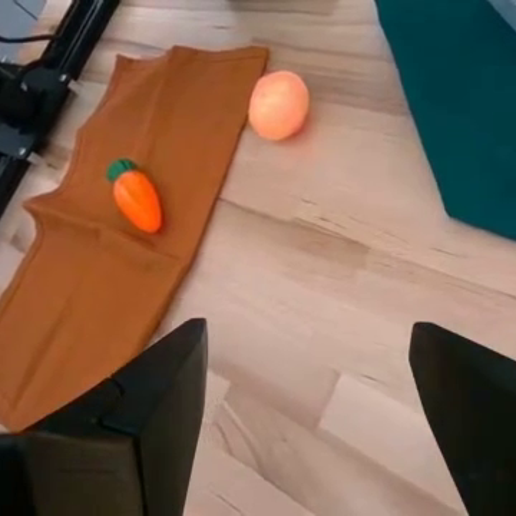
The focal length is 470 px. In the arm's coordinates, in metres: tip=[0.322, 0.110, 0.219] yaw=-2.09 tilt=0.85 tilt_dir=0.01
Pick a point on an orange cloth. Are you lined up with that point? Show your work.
Orange cloth: at (83, 303)
Spot straight below the gripper: (457, 397)
Gap right in the picture ≈ -0.338 m
Gap up in the picture ≈ 0.099 m
Picture right, in the arm's axes = (cos(yaw), sin(yaw)) = (cos(-2.09), sin(-2.09)) = (-0.496, -0.868)
Picture up, in the arm's axes = (-sin(yaw), cos(yaw)) = (0.868, -0.496)
Move = gap right × picture right + gap up × picture up = -0.338 × (-0.496, -0.868) + 0.099 × (0.868, -0.496) = (0.254, 0.244) m
Goal = tip + move = (0.322, 0.110) + (0.254, 0.244) = (0.576, 0.354) m
Distance to move = √(0.254² + 0.244²) = 0.352 m
Lined up (within 0.02 m)? 0.352 ≥ 0.02, so no
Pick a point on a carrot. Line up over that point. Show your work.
Carrot: at (135, 188)
Spot straight below the gripper: (457, 397)
Gap right in the picture ≈ -0.257 m
Gap up in the picture ≈ 0.196 m
Picture right, in the arm's axes = (cos(yaw), sin(yaw)) = (cos(-2.09), sin(-2.09)) = (-0.496, -0.868)
Picture up, in the arm's axes = (-sin(yaw), cos(yaw)) = (0.868, -0.496)
Move = gap right × picture right + gap up × picture up = -0.257 × (-0.496, -0.868) + 0.196 × (0.868, -0.496) = (0.298, 0.126) m
Goal = tip + move = (0.322, 0.110) + (0.298, 0.126) = (0.620, 0.236) m
Distance to move = √(0.298² + 0.126²) = 0.324 m
Lined up to begin with (within 0.02 m)? 0.324 ≥ 0.02, so no
